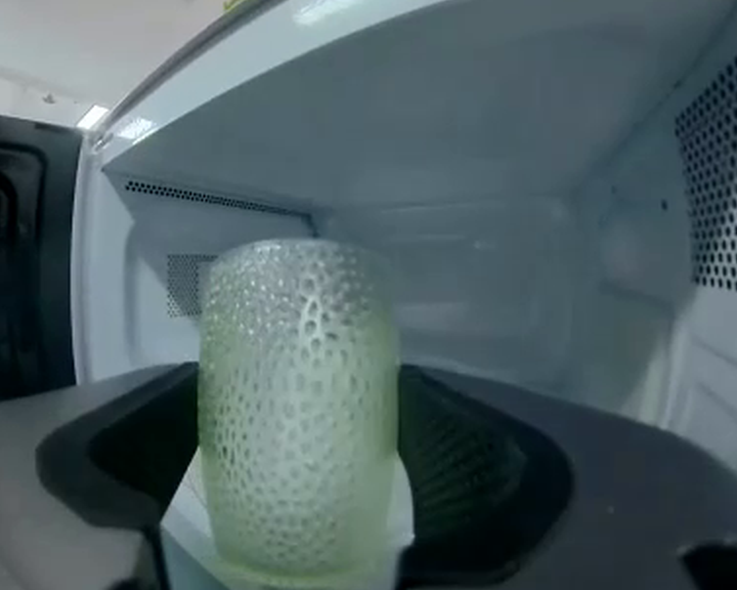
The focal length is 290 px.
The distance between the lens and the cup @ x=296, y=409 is 7.4 cm.
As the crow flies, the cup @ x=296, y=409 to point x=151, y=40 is 330.5 cm.
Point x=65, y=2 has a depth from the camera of 74.7 cm.
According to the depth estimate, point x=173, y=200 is 18.3 cm from the camera.
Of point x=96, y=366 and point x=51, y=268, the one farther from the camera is point x=96, y=366.
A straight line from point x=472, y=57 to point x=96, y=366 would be 25.1 cm long.
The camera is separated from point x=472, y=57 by 6.1 cm.
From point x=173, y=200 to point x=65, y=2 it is 301.1 cm.
